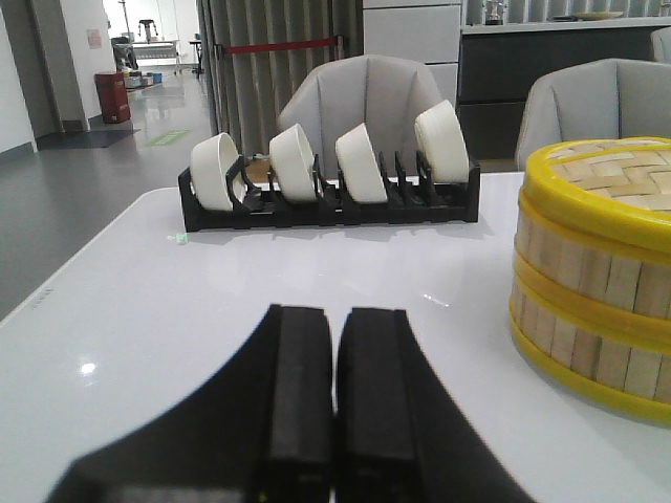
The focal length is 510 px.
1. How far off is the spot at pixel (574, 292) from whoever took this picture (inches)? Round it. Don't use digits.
fourteen inches
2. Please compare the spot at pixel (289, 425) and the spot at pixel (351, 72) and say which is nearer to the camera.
the spot at pixel (289, 425)
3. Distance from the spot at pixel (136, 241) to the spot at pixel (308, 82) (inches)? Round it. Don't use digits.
thirty-seven inches
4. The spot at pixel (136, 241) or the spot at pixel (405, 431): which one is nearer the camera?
the spot at pixel (405, 431)
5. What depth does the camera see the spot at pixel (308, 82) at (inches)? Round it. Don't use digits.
fifty-nine inches
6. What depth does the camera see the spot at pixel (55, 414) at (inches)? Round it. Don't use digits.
fifteen inches
